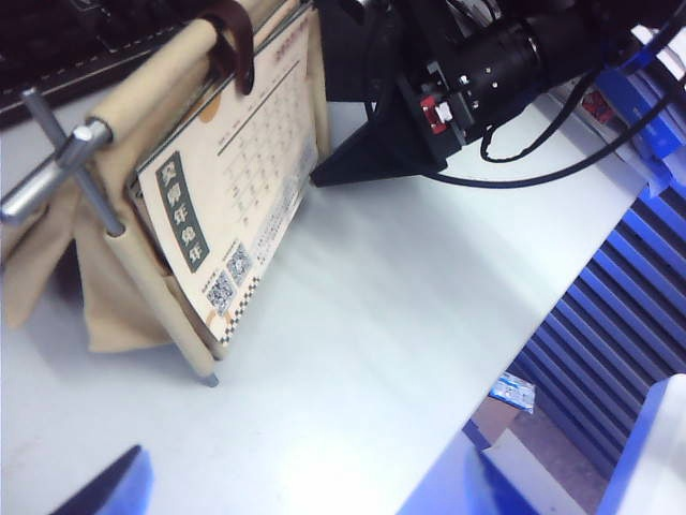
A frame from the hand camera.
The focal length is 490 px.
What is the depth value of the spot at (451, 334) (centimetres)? 35 centimeters
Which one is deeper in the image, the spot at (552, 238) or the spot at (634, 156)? the spot at (634, 156)
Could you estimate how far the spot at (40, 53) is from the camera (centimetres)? 30 centimeters
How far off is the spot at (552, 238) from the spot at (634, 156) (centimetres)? 19 centimeters
